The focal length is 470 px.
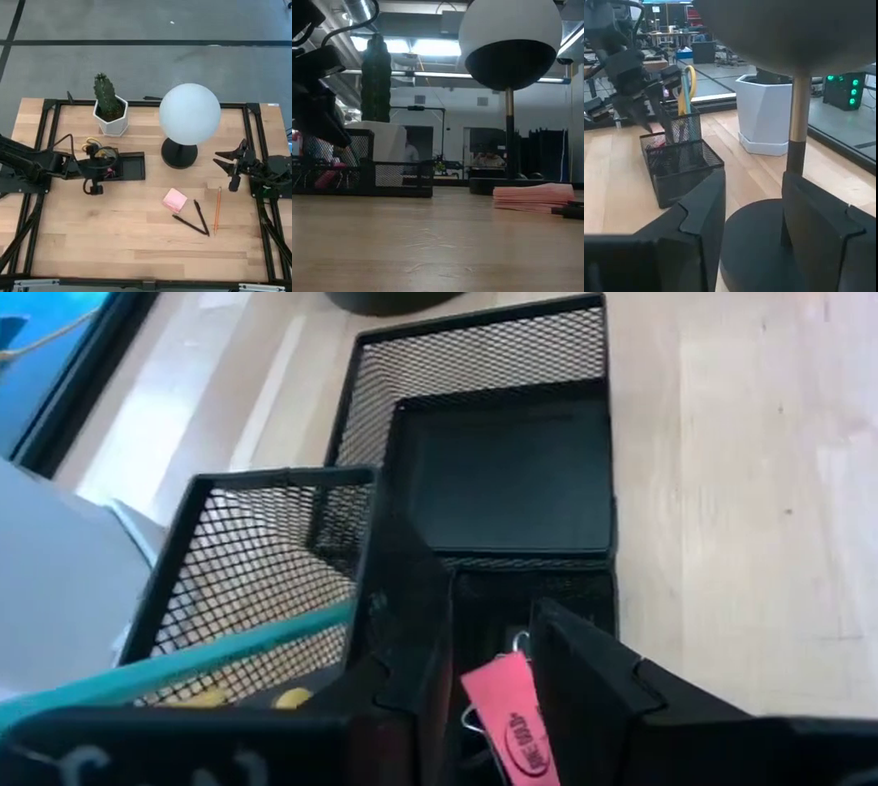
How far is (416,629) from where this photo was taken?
8.6cm

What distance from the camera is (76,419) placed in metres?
0.318

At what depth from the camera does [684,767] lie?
0.048 metres

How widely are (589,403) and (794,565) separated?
0.102 m

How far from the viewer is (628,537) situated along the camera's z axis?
0.177 metres

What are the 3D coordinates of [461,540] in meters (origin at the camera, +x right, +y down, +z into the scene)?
(0.010, 0.001, 0.196)

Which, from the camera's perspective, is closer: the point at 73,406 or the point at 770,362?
the point at 770,362

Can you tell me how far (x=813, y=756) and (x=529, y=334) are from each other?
184 millimetres

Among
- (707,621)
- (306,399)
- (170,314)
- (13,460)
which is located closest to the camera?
(707,621)

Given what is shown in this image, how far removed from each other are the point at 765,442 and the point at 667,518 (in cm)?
4.9

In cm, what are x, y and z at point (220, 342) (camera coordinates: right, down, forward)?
(-14.6, -13.2, 31.4)

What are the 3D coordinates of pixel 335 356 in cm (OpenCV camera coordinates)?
(-6.0, -10.7, 27.3)

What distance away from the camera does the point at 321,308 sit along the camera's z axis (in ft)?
0.977

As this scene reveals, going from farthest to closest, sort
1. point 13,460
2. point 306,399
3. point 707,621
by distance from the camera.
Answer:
point 13,460 → point 306,399 → point 707,621

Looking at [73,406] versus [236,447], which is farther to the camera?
[73,406]

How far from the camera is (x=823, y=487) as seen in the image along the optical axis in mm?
163

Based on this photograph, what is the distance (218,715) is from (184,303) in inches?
16.00

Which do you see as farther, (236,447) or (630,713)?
(236,447)

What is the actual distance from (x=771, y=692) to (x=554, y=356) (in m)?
0.147

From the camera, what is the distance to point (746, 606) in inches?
6.06

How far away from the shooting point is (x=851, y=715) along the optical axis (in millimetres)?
133

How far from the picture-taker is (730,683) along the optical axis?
146mm

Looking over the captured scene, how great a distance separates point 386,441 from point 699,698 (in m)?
0.180
